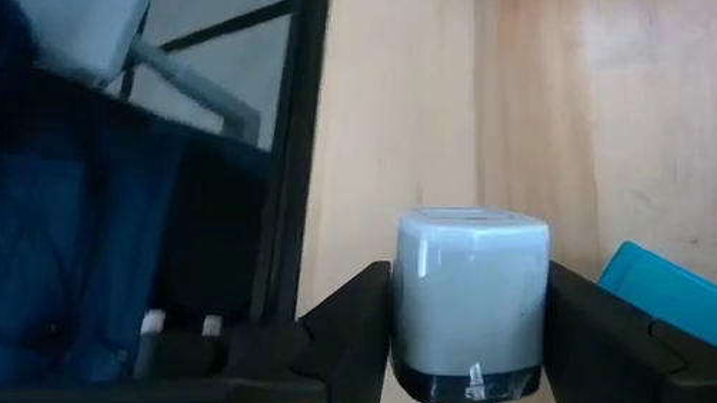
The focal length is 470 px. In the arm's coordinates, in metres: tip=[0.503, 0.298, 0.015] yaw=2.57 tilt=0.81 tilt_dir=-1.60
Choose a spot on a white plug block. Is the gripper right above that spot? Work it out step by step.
White plug block: at (472, 282)
Going straight down, the gripper lands at: (472, 285)
Offset right in the picture ~ 0.010 m
Offset up in the picture ~ -0.003 m
Picture right, in the arm's axes = (cos(yaw), sin(yaw)) = (cos(2.57), sin(2.57)) = (-0.841, 0.541)
Picture up, in the arm's axes = (-sin(yaw), cos(yaw)) = (-0.541, -0.841)
Move = offset right * picture right + offset up * picture up = 0.010 * (-0.841, 0.541) + (-0.003) * (-0.541, -0.841) = (-0.007, 0.008) m
Target = tip + move = (0.503, 0.298) + (-0.007, 0.008) = (0.496, 0.306) m
Length of the move = sqrt((-0.007)**2 + 0.008**2) = 0.011 m
Lined up (within 0.02 m)? 0.011 < 0.02, so yes
